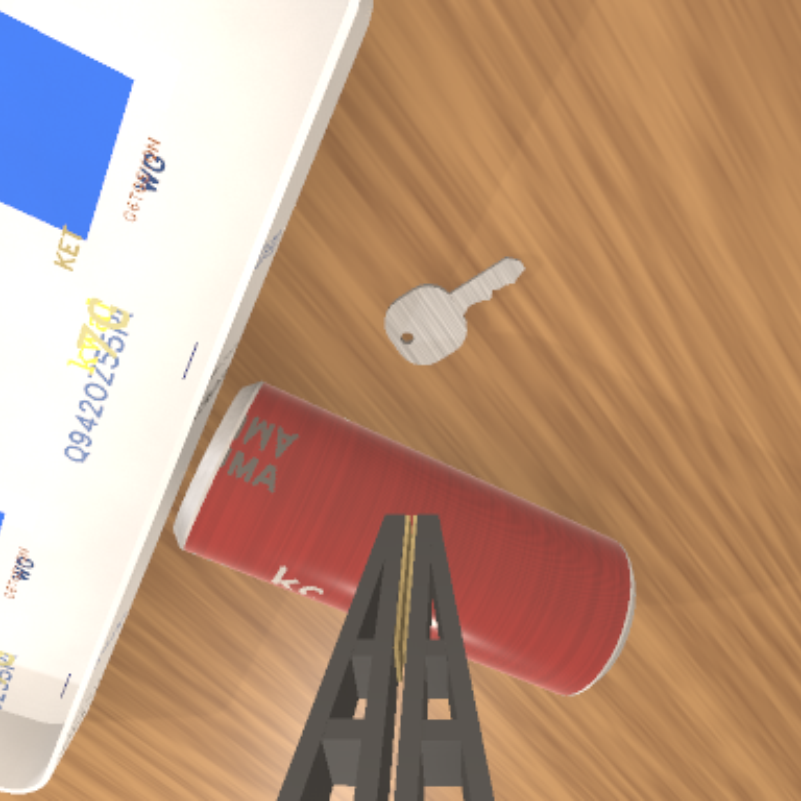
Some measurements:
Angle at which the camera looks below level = 66 deg
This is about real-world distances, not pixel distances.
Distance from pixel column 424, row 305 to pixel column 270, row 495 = 3 inches
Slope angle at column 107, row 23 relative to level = 0 deg
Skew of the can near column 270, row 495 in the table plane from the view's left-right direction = 26 deg
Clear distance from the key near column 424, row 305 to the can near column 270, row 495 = 1 inch
